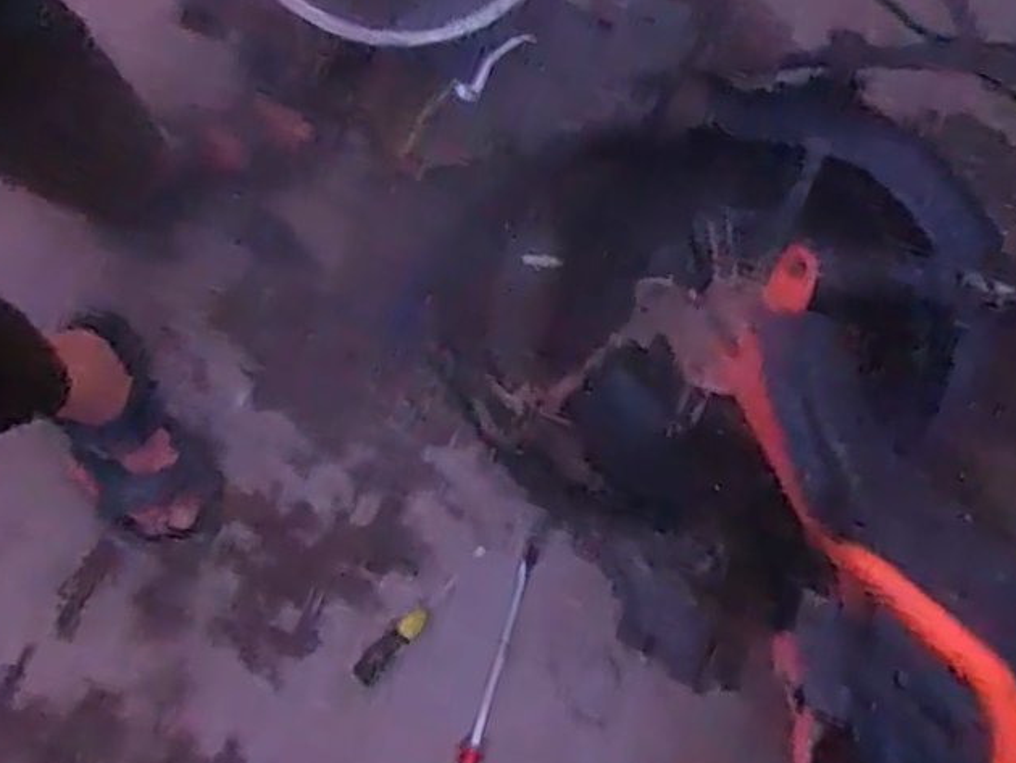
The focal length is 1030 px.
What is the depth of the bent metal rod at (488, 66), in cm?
124.0
